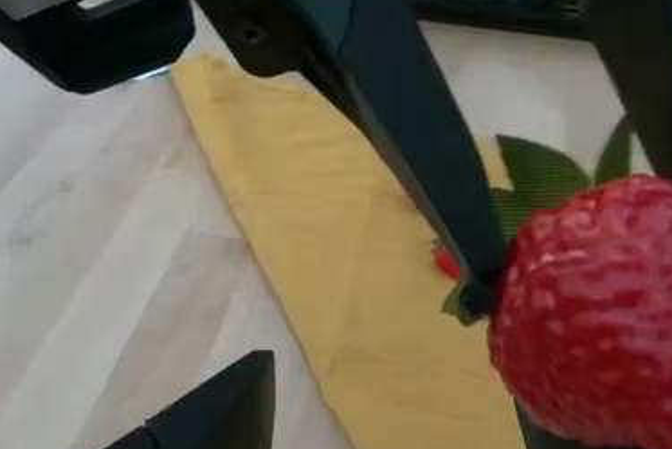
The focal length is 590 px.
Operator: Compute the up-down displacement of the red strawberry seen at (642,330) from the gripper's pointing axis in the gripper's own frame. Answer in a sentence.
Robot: The gripper's vertical error to the red strawberry seen at (642,330), expressed in its own frame, is 0.03 meters up.
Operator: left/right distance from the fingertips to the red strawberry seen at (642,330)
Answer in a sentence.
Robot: The lateral offset of the red strawberry seen at (642,330) from the gripper fingertips is 0.02 meters right.
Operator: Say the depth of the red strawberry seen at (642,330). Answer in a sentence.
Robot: The red strawberry seen at (642,330) is at a depth of 0.06 meters.
